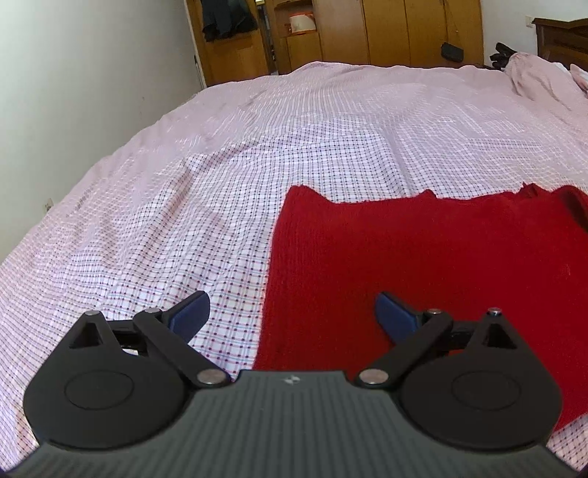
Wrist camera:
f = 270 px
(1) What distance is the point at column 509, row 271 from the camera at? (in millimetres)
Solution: 165 mm
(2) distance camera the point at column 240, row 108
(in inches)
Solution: 25.6 in
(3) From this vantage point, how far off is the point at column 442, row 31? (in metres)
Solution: 1.662 m
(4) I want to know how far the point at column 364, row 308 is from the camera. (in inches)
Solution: 6.3 in
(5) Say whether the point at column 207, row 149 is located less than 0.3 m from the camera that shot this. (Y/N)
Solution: N
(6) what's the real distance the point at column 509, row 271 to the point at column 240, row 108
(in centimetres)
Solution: 67.3 cm
